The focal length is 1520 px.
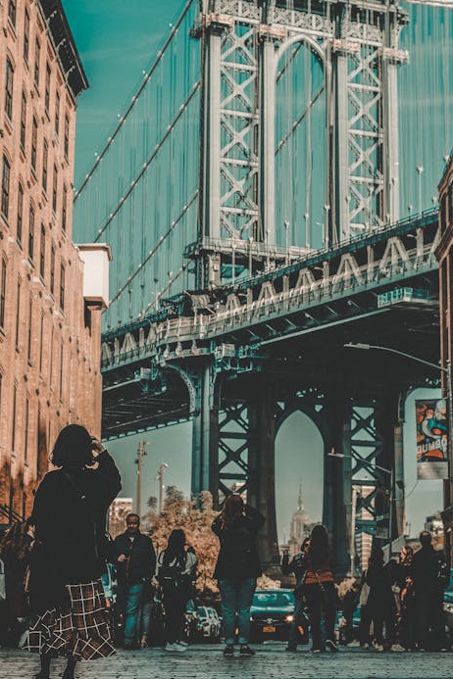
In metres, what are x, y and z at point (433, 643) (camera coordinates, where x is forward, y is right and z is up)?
(21.21, 2.90, -4.25)

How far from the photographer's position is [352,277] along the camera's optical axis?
70724 millimetres

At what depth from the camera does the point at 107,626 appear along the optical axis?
912 cm

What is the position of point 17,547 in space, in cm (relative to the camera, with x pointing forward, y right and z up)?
(1890, -259, -257)

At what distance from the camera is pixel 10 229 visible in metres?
46.9

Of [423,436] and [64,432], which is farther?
[423,436]

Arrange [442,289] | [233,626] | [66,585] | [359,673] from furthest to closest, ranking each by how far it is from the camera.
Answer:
[442,289] > [233,626] > [359,673] > [66,585]

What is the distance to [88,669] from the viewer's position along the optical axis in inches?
485

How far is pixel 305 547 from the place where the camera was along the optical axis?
18921 mm

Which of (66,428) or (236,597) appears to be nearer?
(66,428)

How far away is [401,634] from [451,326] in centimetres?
4078

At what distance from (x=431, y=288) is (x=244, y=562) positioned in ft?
183

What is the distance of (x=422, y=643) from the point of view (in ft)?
68.8

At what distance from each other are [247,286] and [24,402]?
105 ft

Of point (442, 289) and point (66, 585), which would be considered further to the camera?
point (442, 289)

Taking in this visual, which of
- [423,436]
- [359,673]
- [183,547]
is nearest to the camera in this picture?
[359,673]

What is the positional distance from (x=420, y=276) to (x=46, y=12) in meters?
21.8

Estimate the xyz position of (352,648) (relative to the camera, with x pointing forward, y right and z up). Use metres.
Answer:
(23.40, 1.94, -4.76)

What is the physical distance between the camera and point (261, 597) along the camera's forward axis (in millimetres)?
33691

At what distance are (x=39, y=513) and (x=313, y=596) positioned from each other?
31.1 ft

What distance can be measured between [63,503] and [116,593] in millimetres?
13754

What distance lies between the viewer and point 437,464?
160 feet

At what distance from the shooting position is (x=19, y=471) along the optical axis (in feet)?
156
